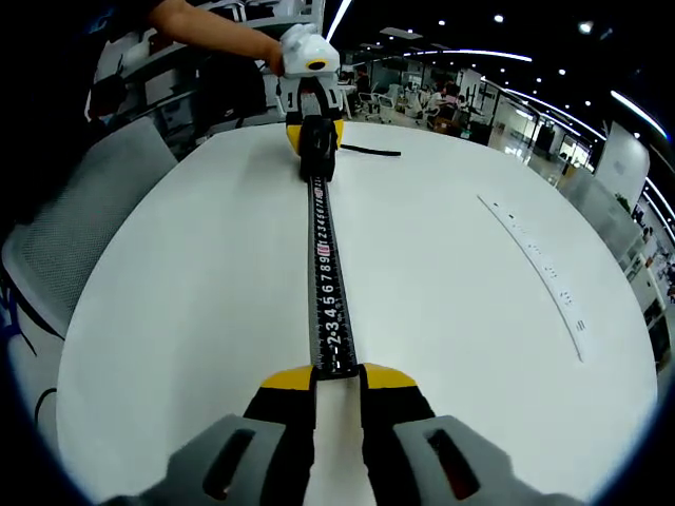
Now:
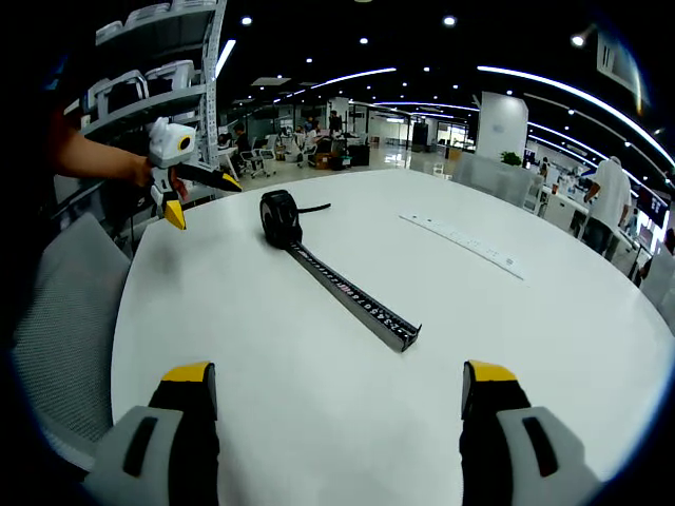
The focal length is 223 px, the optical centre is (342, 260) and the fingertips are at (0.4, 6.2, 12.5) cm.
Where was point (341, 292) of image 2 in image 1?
[314, 252]
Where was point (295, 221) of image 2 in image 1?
[329, 153]
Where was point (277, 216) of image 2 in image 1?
[311, 144]
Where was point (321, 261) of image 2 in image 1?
[330, 208]
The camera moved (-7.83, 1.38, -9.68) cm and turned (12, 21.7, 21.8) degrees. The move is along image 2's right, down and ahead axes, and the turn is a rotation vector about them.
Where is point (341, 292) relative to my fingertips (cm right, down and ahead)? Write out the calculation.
In image 1: (314, 252)
Lens distortion: small
Without the rotation = (314, 252) rotated by (-12, -21.7, -21.8) degrees = (228, 331)
Parallax in x = 228 - 341 = -113 px
Pixels from centre = 228 - 342 = -114 px
Depth = (focal length · move right - pixels from centre · move ahead) / parallax = (223 · (-7.83) - (-114) · (-9.68)) / (-113) = (-1746.09 - 1103.52) / (-113) = -2849.61 / (-113) = 25.2 cm
Right of the camera = (x - centre x) · depth / focal length = (341 - 342) · 25.2 / 223 = -0.1 cm
Down from the camera = (y - centre y) · depth / focal length = (292 - 260) · 25.2 / 223 = 3.6 cm
Offset = (right, down, depth) - fingertips = (-0.1, 3.6, 25.2) - (0.4, 6.2, 12.5) = (-0.5, -2.6, 12.7) cm
Between the fingers? no
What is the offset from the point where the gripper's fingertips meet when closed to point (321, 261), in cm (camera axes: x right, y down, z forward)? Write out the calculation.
In image 1: (330, 208)
Lens distortion: small
Without the rotation = (330, 208) rotated by (-12, -21.7, -21.8) degrees = (231, 278)
Parallax in x = 231 - 321 = -90 px
Pixels from centre = 231 - 342 = -111 px
Depth = (focal length · move right - pixels from centre · move ahead) / parallax = (223 · (-7.83) - (-111) · (-9.68)) / (-90) = (-1746.09 - 1074.48) / (-90) = -2820.57 / (-90) = 31.3 cm
Right of the camera = (x - centre x) · depth / focal length = (321 - 342) · 31.3 / 223 = -2.9 cm
Down from the camera = (y - centre y) · depth / focal length = (261 - 260) · 31.3 / 223 = 0.1 cm
Offset = (right, down, depth) - fingertips = (-2.9, 0.1, 31.3) - (0.4, 6.2, 12.5) = (-3.3, -6.1, 18.8) cm
Between the fingers? no
